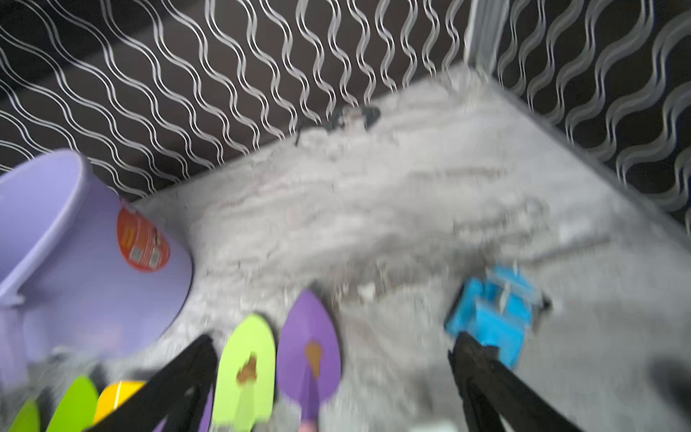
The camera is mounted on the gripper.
> In a straight line, how far is the purple trowel @ x=310, y=344 from the fingertips?
I'd put it at 186 millimeters.
